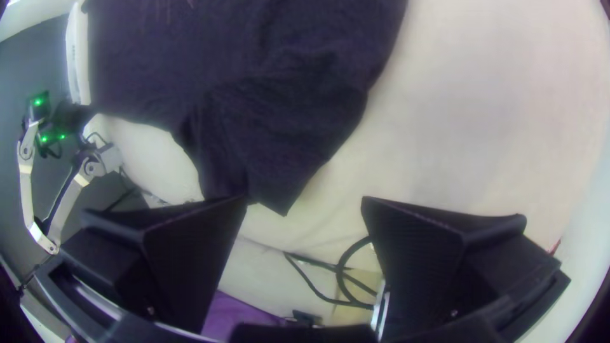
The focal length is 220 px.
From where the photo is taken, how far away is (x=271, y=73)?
177 millimetres

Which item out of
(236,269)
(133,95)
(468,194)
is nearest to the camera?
(468,194)

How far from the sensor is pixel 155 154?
32.5cm

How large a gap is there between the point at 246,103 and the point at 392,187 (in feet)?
0.523

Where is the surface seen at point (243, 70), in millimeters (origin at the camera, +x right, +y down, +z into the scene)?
(-57, -69, 187)

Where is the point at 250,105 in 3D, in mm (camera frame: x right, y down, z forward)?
(-51, -37, 198)

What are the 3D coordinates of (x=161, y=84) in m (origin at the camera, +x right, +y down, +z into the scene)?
(-0.197, -0.083, 0.243)

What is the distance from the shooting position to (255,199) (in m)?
0.241

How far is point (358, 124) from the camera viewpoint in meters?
0.177

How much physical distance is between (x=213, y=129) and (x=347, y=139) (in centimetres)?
14.6

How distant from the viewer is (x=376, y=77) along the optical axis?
0.486ft

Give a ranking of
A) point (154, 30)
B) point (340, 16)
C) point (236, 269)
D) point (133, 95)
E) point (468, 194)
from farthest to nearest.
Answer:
point (236, 269), point (133, 95), point (154, 30), point (468, 194), point (340, 16)

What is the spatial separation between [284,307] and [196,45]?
22.53 inches

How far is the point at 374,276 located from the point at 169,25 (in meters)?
0.427

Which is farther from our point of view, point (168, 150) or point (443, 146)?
point (168, 150)

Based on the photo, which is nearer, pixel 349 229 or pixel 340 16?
pixel 340 16

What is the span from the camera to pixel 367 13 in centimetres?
13.2

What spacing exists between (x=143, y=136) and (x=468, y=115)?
46.6 cm

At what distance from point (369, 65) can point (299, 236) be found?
223 millimetres

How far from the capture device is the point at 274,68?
0.174 meters

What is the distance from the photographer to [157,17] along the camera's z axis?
200 millimetres

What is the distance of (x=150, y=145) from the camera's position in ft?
1.059

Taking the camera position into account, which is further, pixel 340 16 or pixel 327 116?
pixel 327 116
